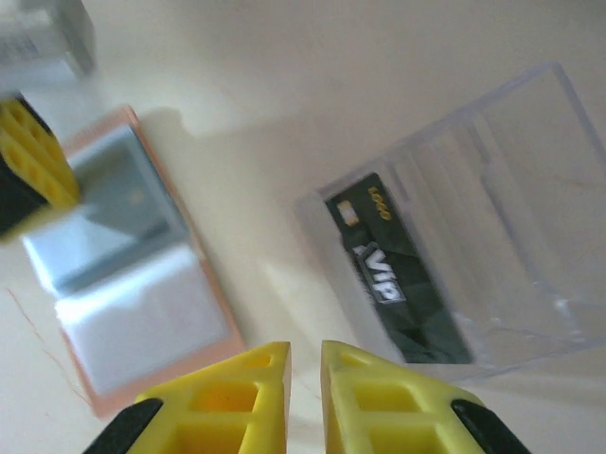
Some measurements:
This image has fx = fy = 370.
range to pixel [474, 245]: 0.196 meters.
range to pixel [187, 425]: 0.058 meters.
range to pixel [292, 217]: 0.210 meters.
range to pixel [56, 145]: 0.201 meters.
